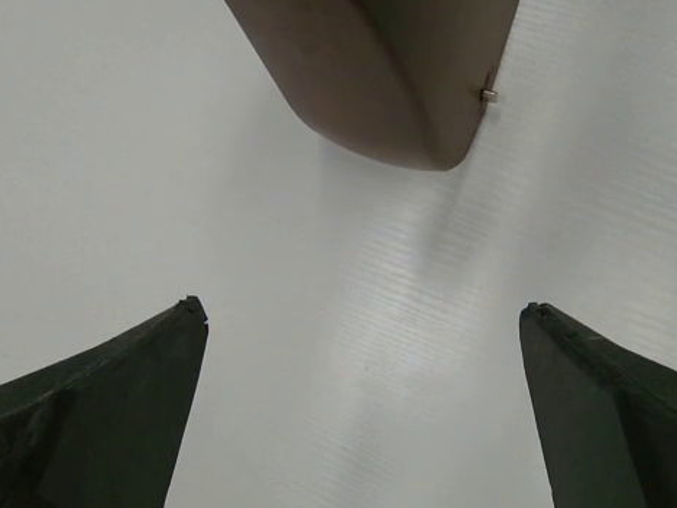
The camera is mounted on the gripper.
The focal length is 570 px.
extra camera distance the surface at (334, 203) compared to the surface at (408, 102) = 12.6 centimetres
depth reading for the surface at (107, 424) = 10.1 centimetres
viewer distance to the surface at (97, 2) = 36.5 centimetres
which farther the surface at (87, 125) or the surface at (616, 258) = the surface at (87, 125)
the surface at (175, 240) camera range = 36.4 centimetres
Euclidean distance the surface at (87, 125) to the surface at (408, 102) = 25.5 centimetres
